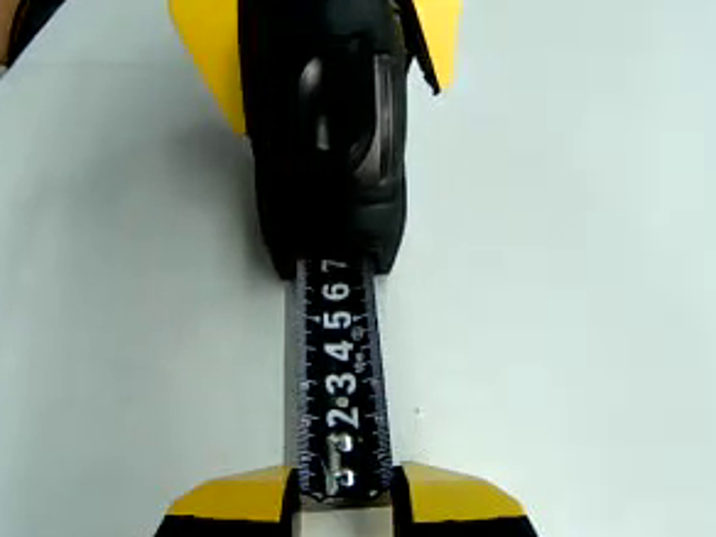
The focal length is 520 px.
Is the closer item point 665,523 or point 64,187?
point 665,523

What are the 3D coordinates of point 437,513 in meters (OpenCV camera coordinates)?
(0.015, 0.045, 0.088)

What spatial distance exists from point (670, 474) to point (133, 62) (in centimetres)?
31.9

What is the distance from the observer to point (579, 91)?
0.774ft

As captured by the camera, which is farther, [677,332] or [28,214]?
[28,214]

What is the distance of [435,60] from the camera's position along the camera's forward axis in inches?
5.70

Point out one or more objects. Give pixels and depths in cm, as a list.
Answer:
- black tape measure (332, 114): 13.3 cm

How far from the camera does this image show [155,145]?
21.6 cm

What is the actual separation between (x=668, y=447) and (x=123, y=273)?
0.624 feet

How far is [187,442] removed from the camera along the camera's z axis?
0.14 metres

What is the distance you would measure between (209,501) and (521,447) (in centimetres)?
8.7

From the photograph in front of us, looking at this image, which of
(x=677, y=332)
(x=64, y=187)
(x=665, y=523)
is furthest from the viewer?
(x=64, y=187)

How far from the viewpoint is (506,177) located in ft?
0.65

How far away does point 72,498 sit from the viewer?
125 mm

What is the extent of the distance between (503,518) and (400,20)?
0.13m

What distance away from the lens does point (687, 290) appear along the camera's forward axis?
16.4 centimetres

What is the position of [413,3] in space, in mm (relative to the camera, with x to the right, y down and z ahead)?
(17, -75, 135)

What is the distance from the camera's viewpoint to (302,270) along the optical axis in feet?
0.51
